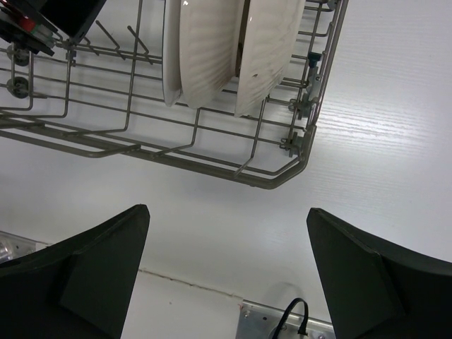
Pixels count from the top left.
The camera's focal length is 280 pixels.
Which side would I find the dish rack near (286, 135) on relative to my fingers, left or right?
right
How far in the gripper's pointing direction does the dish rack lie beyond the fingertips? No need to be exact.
about 22 centimetres
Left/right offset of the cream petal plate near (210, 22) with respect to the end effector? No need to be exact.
left by 1 centimetre
